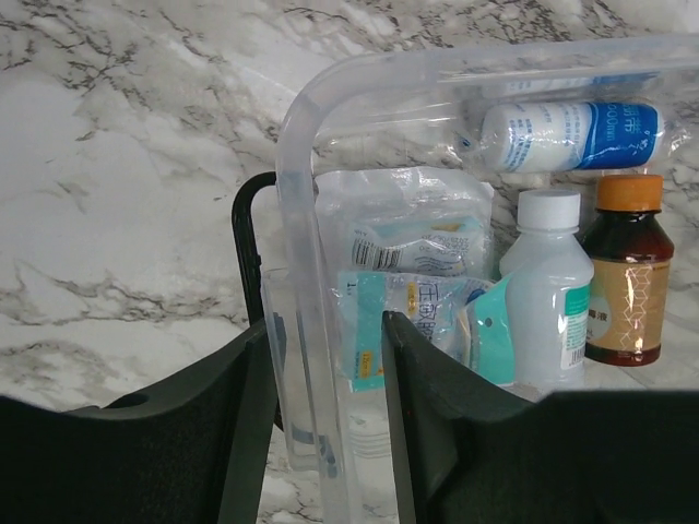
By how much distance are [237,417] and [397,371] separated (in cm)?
3.6

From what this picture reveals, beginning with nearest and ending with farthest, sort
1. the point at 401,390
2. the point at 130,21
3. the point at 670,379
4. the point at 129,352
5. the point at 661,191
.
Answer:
the point at 401,390 → the point at 130,21 → the point at 661,191 → the point at 129,352 → the point at 670,379

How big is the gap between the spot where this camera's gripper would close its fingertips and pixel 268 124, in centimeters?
11.4

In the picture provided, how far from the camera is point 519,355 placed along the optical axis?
22.3cm

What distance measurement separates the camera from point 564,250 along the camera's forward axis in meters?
0.209

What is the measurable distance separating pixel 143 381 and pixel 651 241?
28.0cm

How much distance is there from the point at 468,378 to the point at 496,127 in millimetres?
152

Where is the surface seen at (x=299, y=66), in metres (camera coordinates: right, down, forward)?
(-0.026, -0.098, 0.206)

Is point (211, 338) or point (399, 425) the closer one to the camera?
point (399, 425)

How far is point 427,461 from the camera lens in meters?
0.063

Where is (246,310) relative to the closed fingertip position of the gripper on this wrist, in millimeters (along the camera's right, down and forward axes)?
(-52, 5, 87)

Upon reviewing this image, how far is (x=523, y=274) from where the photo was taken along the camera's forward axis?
0.213 metres

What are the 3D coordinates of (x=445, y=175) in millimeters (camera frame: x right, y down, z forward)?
(48, -48, 223)

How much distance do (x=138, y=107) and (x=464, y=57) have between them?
0.161 metres

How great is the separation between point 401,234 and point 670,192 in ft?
0.556

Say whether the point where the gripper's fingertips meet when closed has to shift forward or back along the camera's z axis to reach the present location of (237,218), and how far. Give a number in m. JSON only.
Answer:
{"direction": "forward", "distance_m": 0.071}

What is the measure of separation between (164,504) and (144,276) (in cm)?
18.8

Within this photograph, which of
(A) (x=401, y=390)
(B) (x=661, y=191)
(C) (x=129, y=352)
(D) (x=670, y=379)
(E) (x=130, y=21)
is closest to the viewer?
(A) (x=401, y=390)

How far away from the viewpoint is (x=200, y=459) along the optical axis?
0.064m

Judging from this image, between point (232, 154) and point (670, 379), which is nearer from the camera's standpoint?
point (232, 154)

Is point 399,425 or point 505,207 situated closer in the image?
point 399,425

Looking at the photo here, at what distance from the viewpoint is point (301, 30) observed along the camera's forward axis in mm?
202

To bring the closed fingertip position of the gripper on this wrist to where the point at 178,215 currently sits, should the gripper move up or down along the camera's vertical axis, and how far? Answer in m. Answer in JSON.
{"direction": "up", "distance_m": 0.045}

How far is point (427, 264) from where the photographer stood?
21.9 centimetres

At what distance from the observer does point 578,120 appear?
0.197 meters

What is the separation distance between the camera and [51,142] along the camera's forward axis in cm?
20.1

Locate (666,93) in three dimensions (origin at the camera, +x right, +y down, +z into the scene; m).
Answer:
(0.173, -0.096, 0.234)
